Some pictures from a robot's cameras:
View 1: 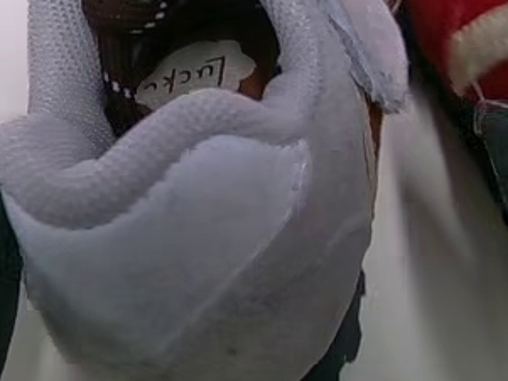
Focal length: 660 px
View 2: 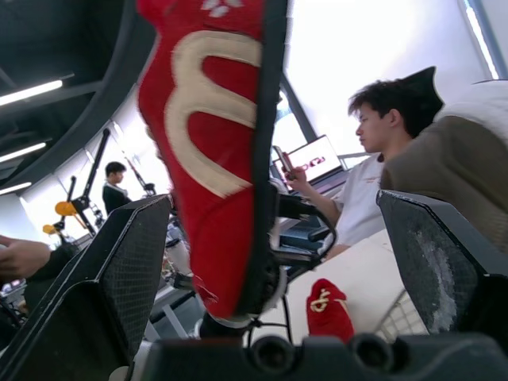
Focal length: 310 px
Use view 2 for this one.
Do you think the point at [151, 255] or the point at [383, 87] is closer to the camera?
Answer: the point at [151, 255]
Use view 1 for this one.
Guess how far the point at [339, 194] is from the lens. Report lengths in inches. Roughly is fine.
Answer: 3 in
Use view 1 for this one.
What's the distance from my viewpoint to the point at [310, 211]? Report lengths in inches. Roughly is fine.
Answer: 3 in
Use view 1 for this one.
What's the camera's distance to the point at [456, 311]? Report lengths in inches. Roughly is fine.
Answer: 5 in
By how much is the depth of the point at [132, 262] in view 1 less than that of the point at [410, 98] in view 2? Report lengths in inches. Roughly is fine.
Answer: 38 in
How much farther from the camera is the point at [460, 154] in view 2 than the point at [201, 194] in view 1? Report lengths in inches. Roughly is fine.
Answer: 6 in
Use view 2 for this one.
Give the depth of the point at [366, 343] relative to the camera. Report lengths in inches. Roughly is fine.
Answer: 2 in
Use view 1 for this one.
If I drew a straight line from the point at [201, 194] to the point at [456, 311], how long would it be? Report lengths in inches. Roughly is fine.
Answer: 3 in
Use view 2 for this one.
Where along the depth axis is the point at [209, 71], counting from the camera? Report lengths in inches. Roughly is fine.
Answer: 4 in
